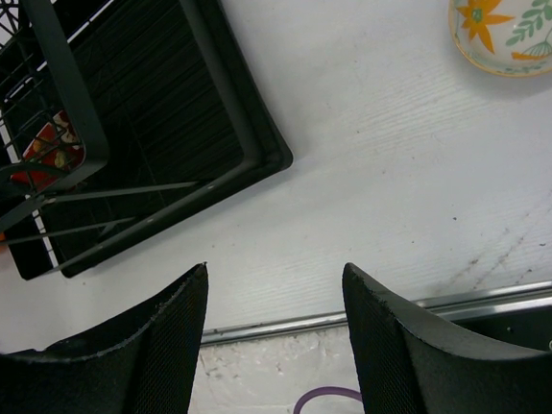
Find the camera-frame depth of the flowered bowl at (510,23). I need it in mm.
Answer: 346 mm.
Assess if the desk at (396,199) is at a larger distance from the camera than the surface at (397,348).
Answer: Yes.
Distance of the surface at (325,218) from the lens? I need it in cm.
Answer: 44.8 cm.
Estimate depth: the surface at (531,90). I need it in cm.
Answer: 35.3 cm.
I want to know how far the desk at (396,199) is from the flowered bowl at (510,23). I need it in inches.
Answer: 7.6 in.
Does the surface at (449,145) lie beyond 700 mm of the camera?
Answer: No.
